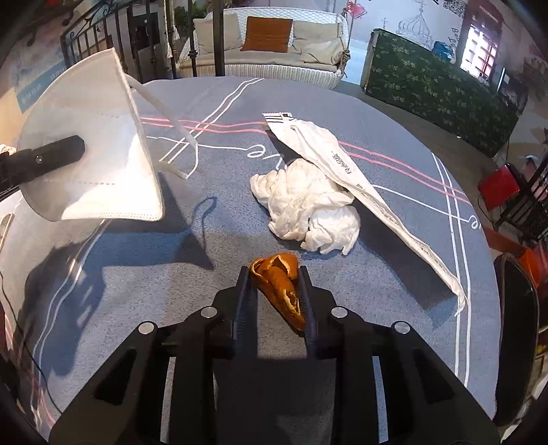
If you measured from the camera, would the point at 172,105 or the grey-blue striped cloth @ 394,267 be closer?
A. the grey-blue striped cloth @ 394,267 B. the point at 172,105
A.
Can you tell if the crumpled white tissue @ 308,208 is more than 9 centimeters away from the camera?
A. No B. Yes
B.
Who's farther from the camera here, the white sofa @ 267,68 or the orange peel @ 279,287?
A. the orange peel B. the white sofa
B.
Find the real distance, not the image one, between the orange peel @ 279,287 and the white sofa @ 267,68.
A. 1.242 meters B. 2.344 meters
A.
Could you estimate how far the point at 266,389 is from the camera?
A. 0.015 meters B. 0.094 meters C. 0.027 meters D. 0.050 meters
B.
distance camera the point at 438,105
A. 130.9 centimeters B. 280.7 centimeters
A.
